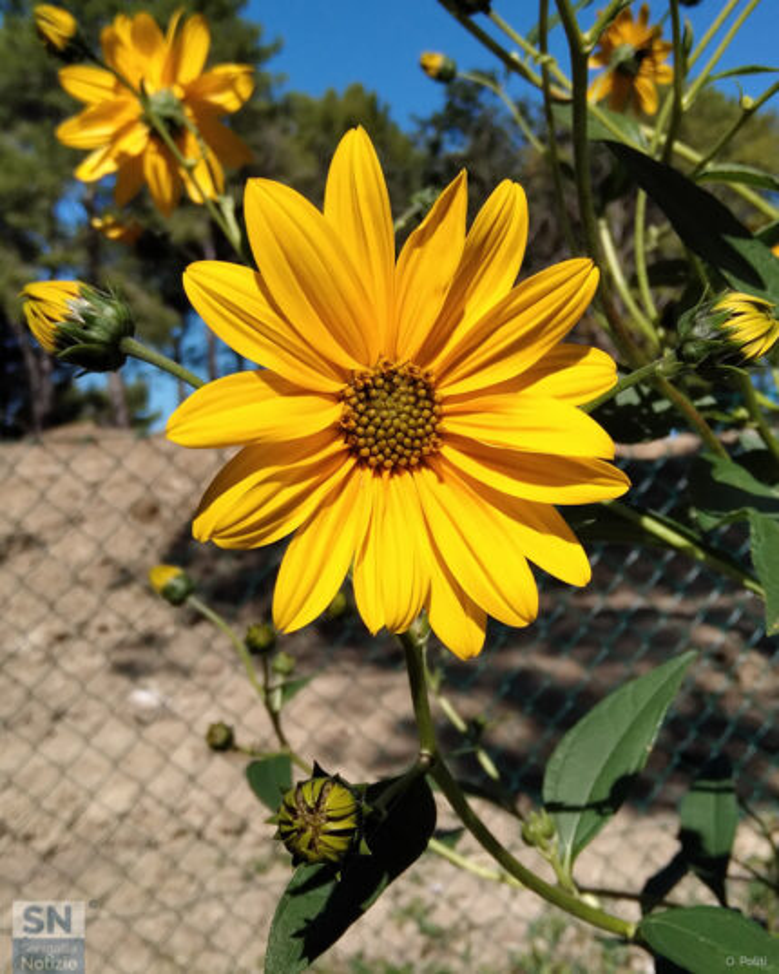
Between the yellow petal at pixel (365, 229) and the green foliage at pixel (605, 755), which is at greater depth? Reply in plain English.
The green foliage, by depth.

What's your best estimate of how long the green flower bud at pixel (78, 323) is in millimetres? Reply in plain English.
21 millimeters.

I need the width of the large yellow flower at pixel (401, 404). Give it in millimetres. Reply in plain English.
It's about 81 millimeters across.

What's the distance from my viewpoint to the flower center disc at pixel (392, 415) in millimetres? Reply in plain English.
222 millimeters or so.

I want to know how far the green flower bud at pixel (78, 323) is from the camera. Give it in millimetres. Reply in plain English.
222 millimeters, roughly.

